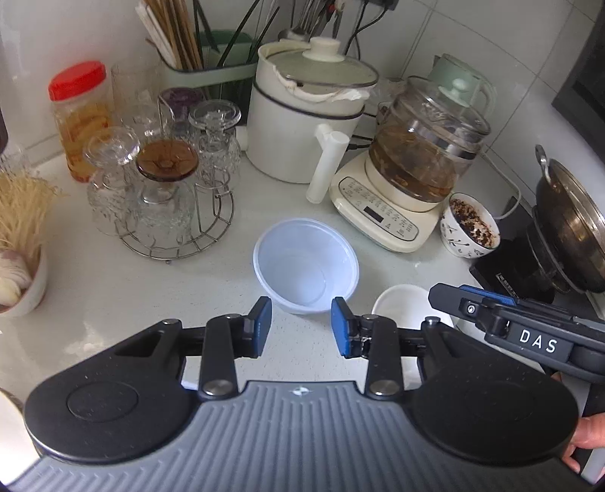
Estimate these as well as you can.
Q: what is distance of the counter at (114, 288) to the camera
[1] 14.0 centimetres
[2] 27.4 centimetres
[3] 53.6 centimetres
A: 2
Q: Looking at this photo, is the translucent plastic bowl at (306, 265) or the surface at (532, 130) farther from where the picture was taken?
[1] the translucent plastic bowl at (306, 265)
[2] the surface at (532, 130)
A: 2
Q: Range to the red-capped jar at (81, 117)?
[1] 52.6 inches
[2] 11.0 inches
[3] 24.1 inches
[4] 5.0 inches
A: 2
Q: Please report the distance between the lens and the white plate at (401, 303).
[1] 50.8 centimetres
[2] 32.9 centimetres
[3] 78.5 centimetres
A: 2
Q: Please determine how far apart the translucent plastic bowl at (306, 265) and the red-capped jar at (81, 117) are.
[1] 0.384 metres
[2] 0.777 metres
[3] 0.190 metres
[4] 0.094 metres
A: 1
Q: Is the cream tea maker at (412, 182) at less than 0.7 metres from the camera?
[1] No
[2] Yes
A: 2
